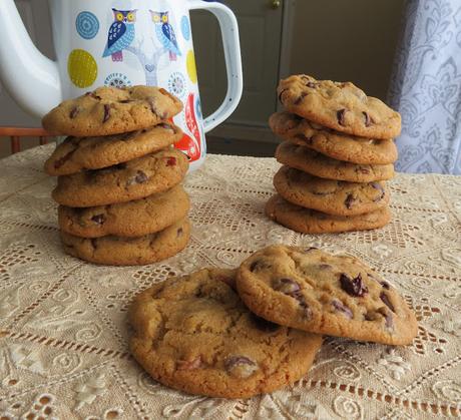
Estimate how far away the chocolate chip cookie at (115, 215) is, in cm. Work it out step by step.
Edges: (59, 228), (189, 205)
Real span ≈ 7.2 cm
Span in pixels = √((189 - 59)² + (228 - 205)²) = 132 px
Focal length ≈ 590 px
Depth = focal length × real span / span in pixels = 590 × 7.2 / 132 = 32.2 cm
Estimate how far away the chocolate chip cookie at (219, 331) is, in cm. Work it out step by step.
Edges: (129, 338), (322, 338)
Real span ≈ 8.1 cm
Span in pixels = 322 - 129 = 193 px
Depth = focal length × real span / span in pixels = 590 × 8.1 / 193 = 24.8 cm
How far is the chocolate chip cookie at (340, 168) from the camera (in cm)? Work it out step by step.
Edges: (275, 154), (391, 177)
Real span ≈ 7.2 cm
Span in pixels = √((391 - 275)² + (177 - 154)²) = 118 px
Depth = focal length × real span / span in pixels = 590 × 7.2 / 118 = 36.0 cm
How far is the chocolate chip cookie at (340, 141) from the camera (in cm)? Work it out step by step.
Edges: (269, 125), (396, 157)
Real span ≈ 7.7 cm
Span in pixels = √((396 - 269)² + (157 - 125)²) = 131 px
Depth = focal length × real span / span in pixels = 590 × 7.7 / 131 = 34.7 cm
